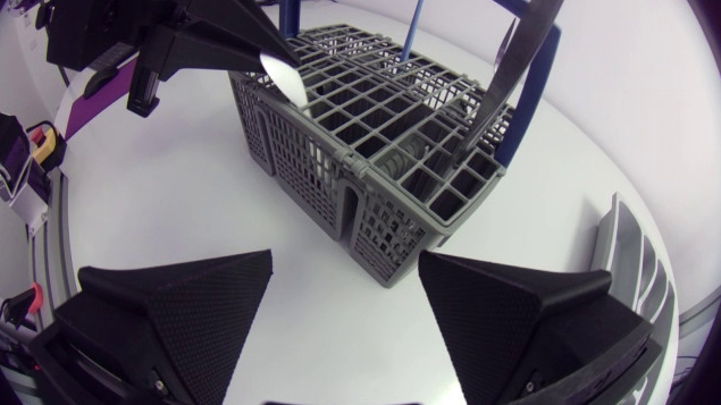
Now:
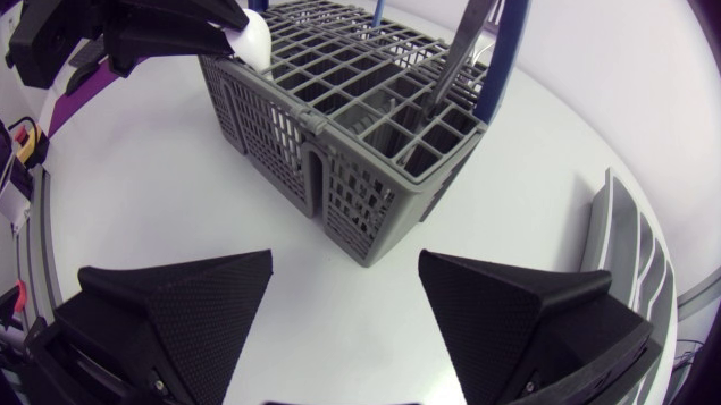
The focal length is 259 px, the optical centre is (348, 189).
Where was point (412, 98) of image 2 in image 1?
[442, 142]
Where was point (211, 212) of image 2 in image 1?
[240, 230]
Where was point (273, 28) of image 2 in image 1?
[307, 59]
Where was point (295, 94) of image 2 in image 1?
[337, 135]
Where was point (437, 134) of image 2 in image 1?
[463, 178]
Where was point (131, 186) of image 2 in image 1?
[156, 198]
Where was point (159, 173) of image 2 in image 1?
[185, 187]
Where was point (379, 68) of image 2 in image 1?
[411, 110]
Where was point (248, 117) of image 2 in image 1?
[282, 144]
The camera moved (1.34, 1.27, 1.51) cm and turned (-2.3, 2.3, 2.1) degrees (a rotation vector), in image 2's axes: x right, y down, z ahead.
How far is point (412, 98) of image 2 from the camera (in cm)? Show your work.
Same point in image 1: (442, 142)
Lens distortion: too large to triangulate
Depth by eye: about 12.1 cm
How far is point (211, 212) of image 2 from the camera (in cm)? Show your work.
Same point in image 1: (240, 230)
Lens distortion: too large to triangulate
Depth by eye: about 20.9 cm
